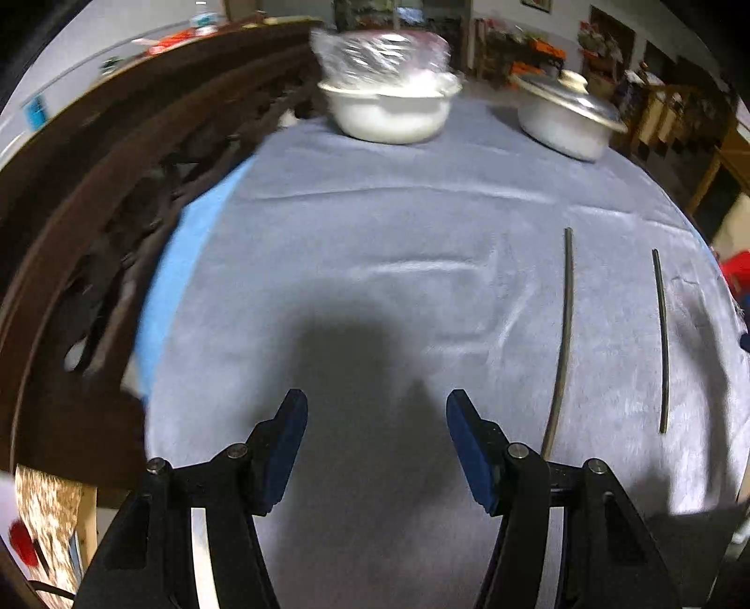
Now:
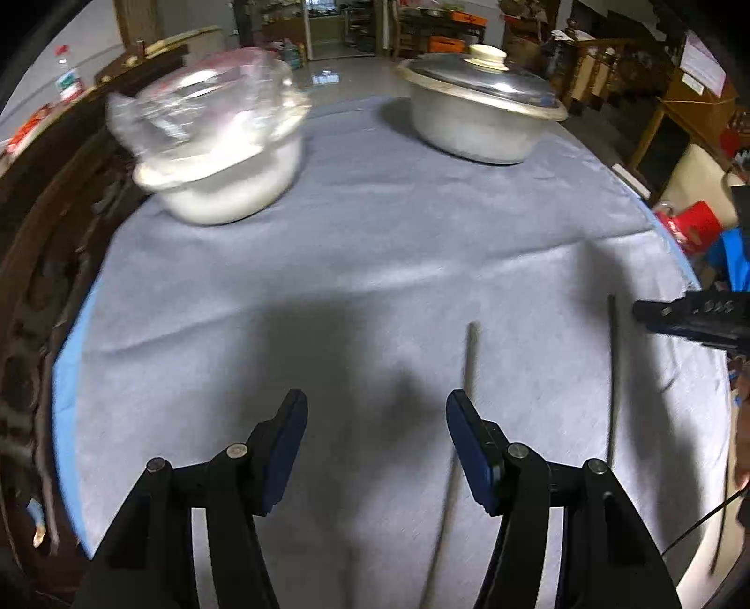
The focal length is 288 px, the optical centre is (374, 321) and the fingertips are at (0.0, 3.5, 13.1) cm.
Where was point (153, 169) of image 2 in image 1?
[352, 84]
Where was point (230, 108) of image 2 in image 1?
[419, 65]
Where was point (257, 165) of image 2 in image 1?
[428, 107]
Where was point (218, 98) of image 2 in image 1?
[411, 55]
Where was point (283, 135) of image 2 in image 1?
[448, 94]
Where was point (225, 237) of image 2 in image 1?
[390, 151]
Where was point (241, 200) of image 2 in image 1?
[409, 128]
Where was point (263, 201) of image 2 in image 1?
[423, 134]
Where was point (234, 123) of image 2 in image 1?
[422, 74]
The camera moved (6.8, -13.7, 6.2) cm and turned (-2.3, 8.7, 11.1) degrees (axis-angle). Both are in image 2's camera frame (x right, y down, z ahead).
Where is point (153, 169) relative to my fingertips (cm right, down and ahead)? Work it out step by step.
In image 1: (352, 84)
Lens distortion: too large to triangulate
Depth ≈ 15.9 cm
Right of the camera ≈ -18.2 cm
Down from the camera ≈ -12.5 cm
From the fingertips = (right, down, depth) - fingertips = (-18.2, -12.5, 15.9) - (0.0, 3.5, 13.1) = (-18.2, -16.0, 2.8) cm
Between the fingers? no
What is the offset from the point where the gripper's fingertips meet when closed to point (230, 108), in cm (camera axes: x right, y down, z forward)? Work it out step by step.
In image 1: (419, 65)
Lens distortion: too large to triangulate
Depth ≈ 14.9 cm
Right of the camera ≈ -10.6 cm
Down from the camera ≈ -15.7 cm
From the fingertips = (right, down, depth) - fingertips = (-10.6, -15.7, 14.9) - (0.0, 3.5, 13.1) = (-10.6, -19.2, 1.8) cm
Between the fingers? no
